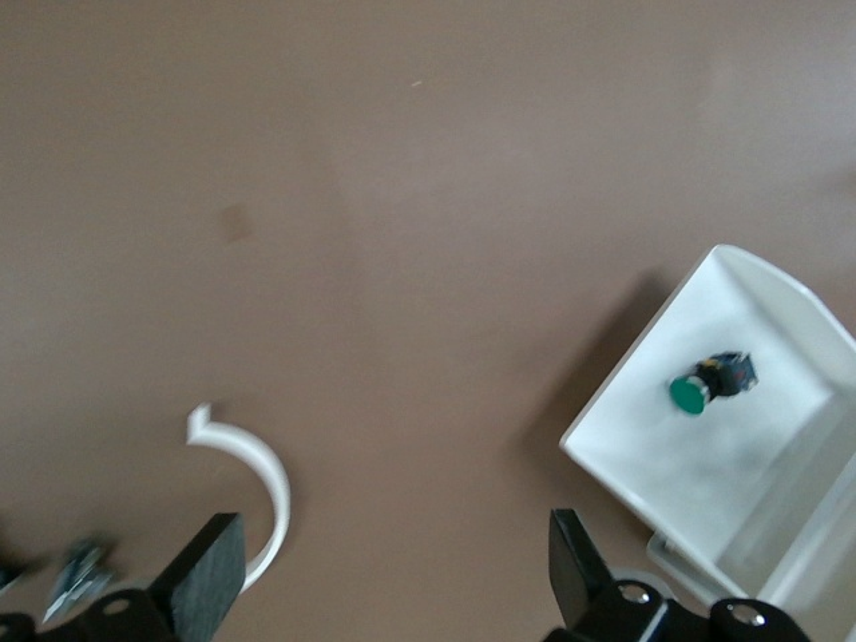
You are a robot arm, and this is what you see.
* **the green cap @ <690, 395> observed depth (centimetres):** 50.2
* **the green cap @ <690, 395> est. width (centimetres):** 3.5
